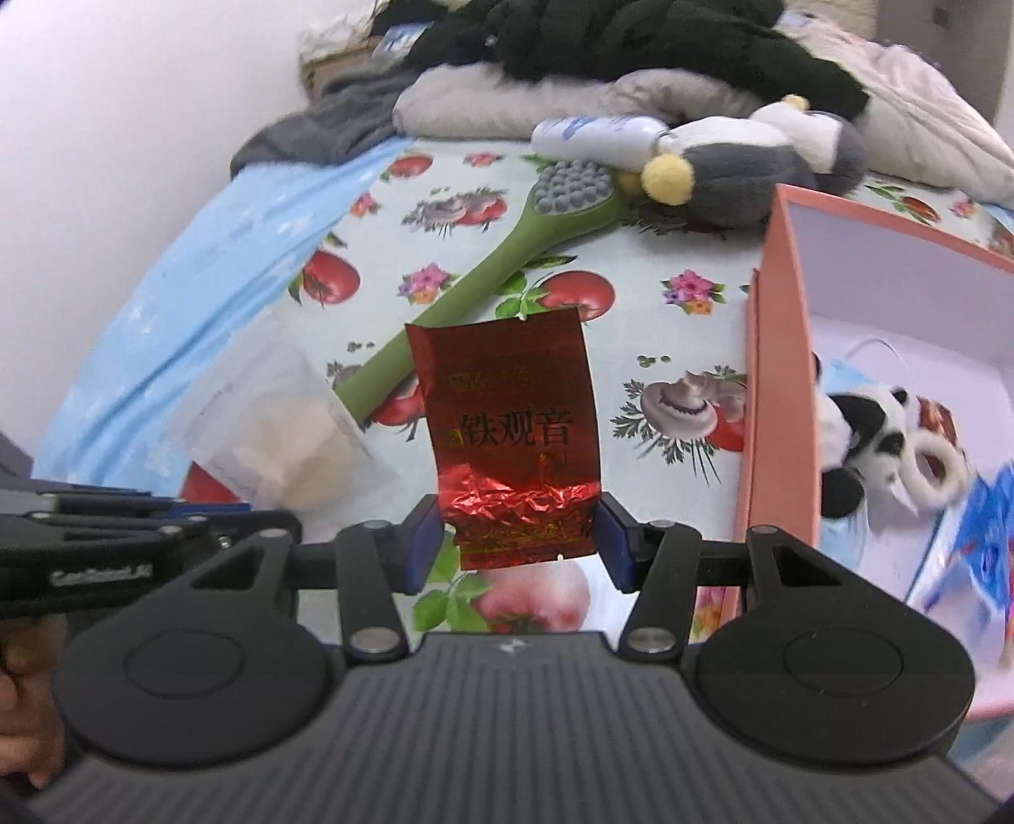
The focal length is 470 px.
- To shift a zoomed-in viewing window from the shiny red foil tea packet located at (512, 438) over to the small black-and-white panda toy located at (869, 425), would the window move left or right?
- Right.
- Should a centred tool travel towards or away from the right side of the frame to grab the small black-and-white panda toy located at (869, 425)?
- Towards.
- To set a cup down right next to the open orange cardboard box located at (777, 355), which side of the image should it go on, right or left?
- Right.
